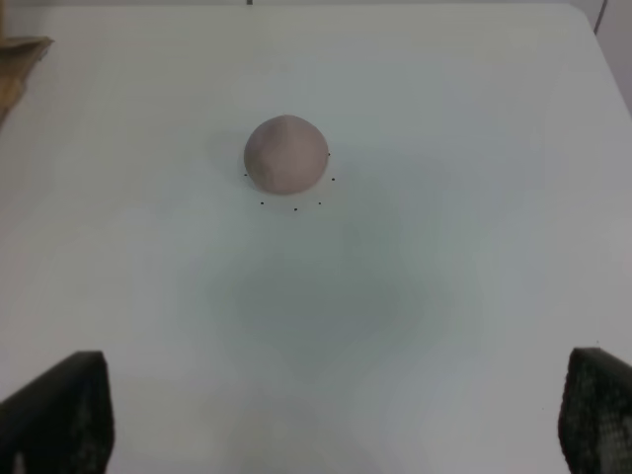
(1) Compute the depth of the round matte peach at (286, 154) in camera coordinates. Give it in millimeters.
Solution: about 481 mm
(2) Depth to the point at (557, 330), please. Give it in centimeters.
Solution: about 43 cm
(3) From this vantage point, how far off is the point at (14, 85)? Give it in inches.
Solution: about 22 in
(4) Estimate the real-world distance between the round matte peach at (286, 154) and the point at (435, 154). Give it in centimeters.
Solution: about 14 cm
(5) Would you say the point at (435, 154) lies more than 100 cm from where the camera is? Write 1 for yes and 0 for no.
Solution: 0
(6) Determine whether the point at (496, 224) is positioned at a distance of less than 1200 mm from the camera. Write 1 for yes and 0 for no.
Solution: 1
